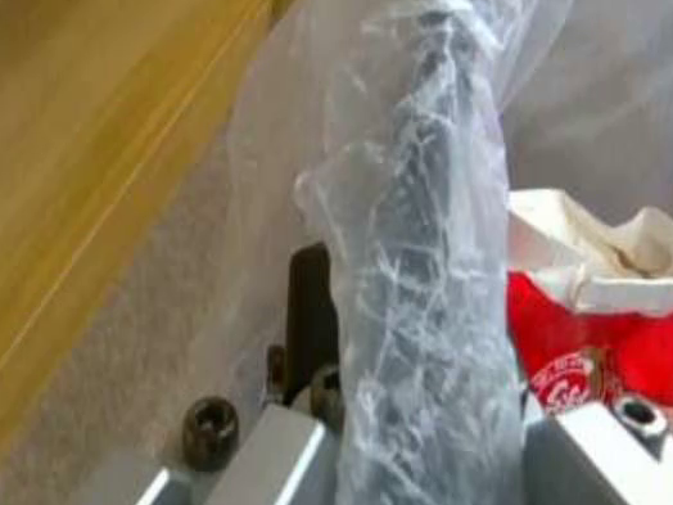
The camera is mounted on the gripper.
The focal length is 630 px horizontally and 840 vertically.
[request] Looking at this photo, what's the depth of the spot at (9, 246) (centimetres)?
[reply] about 49.8 cm
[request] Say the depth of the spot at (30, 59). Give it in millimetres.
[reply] about 588 mm
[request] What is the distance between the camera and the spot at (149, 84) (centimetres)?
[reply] about 61.3 cm
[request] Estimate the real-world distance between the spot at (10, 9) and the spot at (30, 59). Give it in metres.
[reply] about 0.058 m
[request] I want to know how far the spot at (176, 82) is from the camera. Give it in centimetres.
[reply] about 62.3 cm
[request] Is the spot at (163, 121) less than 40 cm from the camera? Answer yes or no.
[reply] no
